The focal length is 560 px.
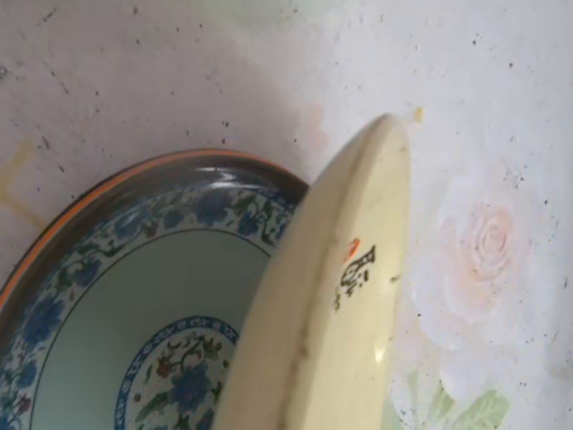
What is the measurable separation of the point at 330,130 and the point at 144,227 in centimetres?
9.7

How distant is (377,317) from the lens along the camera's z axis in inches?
6.99

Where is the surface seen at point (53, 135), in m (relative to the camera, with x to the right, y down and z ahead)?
(-0.067, -0.021, 0.153)

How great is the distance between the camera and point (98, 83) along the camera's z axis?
16.1 cm

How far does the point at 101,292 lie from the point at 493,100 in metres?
0.218

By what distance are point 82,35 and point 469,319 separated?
0.757ft

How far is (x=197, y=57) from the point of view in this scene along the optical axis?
0.182 meters

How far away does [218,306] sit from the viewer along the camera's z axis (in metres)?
0.176

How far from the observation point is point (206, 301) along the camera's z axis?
0.172 meters

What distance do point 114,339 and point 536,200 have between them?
257 millimetres

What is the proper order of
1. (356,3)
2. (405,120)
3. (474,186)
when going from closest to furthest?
(356,3), (405,120), (474,186)

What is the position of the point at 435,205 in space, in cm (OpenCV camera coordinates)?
(6.5, -0.3, 27.3)

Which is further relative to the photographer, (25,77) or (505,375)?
(505,375)

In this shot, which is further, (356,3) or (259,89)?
(356,3)

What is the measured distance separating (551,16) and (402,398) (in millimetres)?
194

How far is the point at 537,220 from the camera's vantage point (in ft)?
1.096

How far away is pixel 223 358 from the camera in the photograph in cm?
17.9

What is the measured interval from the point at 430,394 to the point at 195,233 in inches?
6.95

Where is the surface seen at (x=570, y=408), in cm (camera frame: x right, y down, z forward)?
(18.3, 12.2, 39.4)

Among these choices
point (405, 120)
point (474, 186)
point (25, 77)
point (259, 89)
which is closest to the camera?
point (25, 77)

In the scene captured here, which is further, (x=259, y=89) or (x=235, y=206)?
(x=259, y=89)

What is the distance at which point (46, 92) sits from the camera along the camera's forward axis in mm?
151

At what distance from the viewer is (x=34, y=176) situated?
0.150 meters
